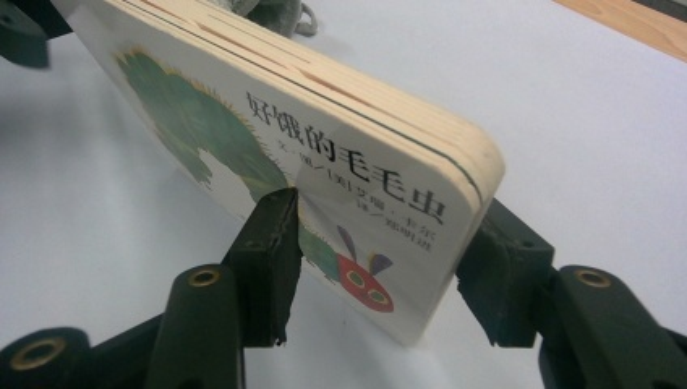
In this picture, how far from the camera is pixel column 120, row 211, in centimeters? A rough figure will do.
21

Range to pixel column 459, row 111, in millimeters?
240

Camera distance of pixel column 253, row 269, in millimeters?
70

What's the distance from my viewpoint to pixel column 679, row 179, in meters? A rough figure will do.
0.20

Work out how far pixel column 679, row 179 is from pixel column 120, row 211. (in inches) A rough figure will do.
13

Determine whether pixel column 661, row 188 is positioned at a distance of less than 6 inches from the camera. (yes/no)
no

